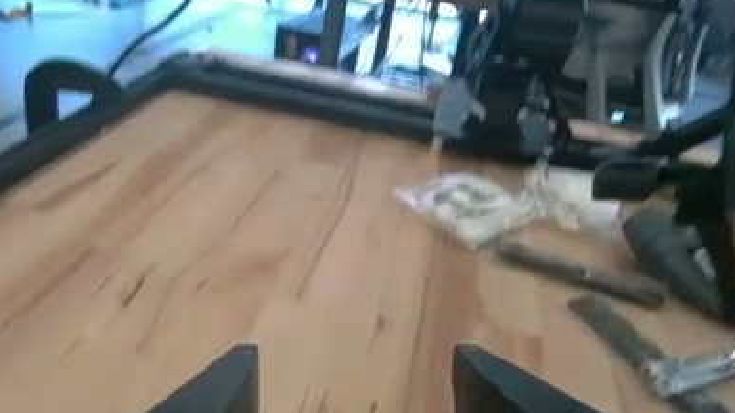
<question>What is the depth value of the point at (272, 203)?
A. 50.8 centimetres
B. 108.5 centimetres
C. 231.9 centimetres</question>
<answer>A.</answer>
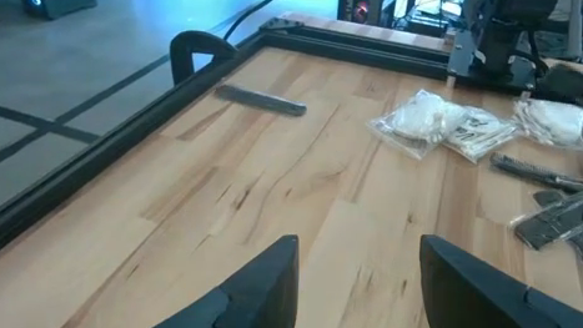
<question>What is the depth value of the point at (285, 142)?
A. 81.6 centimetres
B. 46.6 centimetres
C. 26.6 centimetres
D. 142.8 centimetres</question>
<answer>B.</answer>
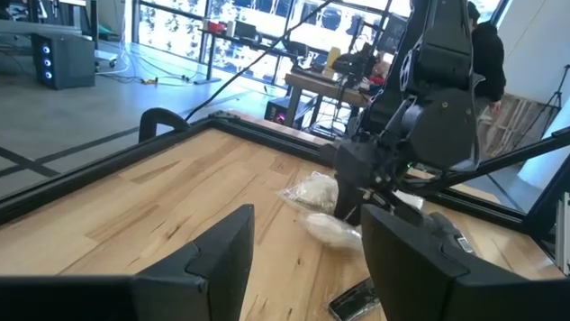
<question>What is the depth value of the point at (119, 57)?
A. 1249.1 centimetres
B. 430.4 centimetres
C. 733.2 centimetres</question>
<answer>B.</answer>
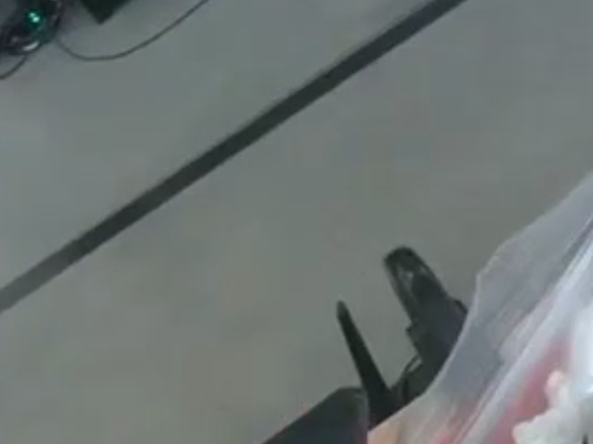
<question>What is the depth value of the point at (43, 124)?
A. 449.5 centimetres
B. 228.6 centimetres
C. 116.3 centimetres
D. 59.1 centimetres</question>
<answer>B.</answer>
